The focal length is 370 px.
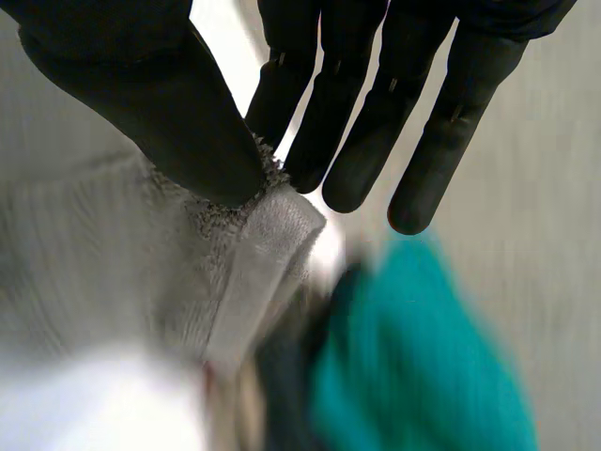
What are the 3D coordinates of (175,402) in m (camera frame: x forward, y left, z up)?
(0.226, 0.075, -0.111)

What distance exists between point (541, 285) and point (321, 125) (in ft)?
1.93

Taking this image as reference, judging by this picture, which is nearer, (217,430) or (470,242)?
(217,430)

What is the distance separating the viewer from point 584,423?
1.976 feet

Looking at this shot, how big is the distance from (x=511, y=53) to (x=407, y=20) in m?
0.03

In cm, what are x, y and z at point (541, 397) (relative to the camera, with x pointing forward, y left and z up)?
(61.6, -41.0, -29.5)

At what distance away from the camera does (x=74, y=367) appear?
18.4cm

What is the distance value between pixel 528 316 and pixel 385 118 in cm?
60.2

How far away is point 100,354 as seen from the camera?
0.647 feet

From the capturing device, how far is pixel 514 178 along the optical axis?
54.7cm

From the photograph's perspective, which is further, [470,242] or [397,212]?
[470,242]

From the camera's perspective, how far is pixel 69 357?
183 mm

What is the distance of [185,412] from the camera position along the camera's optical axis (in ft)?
0.75

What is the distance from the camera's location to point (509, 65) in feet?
0.33

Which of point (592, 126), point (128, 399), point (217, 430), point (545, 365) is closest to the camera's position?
point (128, 399)

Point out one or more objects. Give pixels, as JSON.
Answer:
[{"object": "towel", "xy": [142, 263]}]

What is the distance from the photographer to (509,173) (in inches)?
21.52

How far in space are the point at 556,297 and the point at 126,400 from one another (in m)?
0.62
